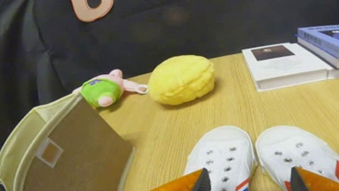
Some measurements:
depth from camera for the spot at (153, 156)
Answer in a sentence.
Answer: In camera coordinates, the spot at (153, 156) has a depth of 31.8 cm.
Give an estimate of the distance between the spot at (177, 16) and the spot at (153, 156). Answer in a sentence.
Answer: From the spot at (177, 16) to the spot at (153, 156) it is 63.5 cm.
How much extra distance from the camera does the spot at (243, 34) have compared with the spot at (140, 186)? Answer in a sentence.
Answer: The camera's distance to the spot at (243, 34) is greater than its distance to the spot at (140, 186) by 45.1 cm.
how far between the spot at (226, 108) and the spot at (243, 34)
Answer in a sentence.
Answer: The spot at (243, 34) lies at a distance from the spot at (226, 108) of about 48.7 cm.
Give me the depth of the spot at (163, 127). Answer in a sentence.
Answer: Along the camera's viewing axis, the spot at (163, 127) is 39.1 cm out.
